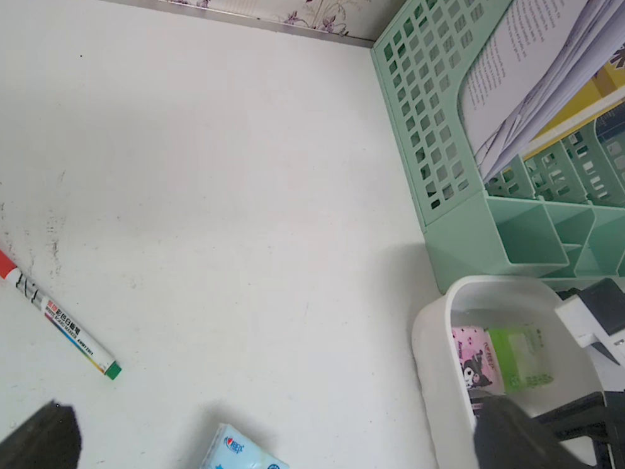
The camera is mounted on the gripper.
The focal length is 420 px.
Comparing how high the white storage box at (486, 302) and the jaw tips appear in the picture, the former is higher.
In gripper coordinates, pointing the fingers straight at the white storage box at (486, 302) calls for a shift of 8.0 inches right and 7.9 inches down.
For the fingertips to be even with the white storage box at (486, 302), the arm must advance 10.2 inches.
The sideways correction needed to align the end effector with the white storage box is 8.0 inches right.
